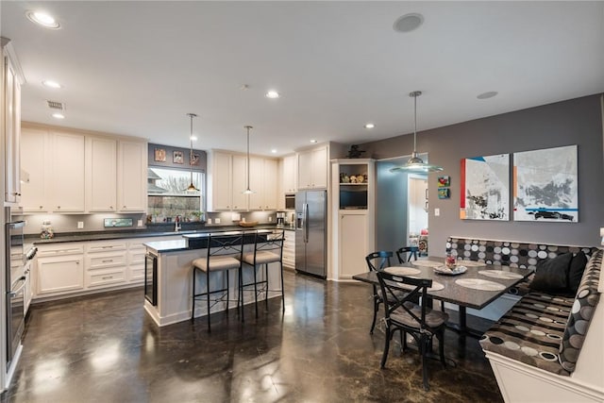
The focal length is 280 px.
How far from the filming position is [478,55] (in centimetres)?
236

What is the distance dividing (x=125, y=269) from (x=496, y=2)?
5675 mm

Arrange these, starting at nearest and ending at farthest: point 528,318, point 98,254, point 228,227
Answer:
point 528,318 < point 98,254 < point 228,227

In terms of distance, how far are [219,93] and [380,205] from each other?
143 inches

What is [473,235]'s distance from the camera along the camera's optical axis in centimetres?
409

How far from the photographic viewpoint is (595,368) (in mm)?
1584

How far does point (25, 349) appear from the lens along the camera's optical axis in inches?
110

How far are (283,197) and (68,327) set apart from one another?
473 centimetres

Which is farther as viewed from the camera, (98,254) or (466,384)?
(98,254)

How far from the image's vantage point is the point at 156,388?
7.32ft

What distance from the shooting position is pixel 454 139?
14.1 feet

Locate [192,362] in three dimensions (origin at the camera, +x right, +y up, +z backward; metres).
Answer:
(-1.00, -1.47, -2.59)

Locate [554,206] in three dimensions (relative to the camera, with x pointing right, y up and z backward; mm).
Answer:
(3001, -56, -3385)

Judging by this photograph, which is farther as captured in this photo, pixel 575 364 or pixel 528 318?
pixel 528 318

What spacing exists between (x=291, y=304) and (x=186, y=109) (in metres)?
3.03

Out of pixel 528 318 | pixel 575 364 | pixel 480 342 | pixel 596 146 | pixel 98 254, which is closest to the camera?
pixel 575 364

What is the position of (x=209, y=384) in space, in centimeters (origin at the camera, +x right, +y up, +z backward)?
(-74, -147, -229)

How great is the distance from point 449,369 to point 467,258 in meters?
1.98

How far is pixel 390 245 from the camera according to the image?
5.84 meters

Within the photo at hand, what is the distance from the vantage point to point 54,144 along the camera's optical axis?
14.6 ft

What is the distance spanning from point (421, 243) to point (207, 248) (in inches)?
226

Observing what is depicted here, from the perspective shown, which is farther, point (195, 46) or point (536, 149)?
point (536, 149)

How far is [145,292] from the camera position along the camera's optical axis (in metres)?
3.86
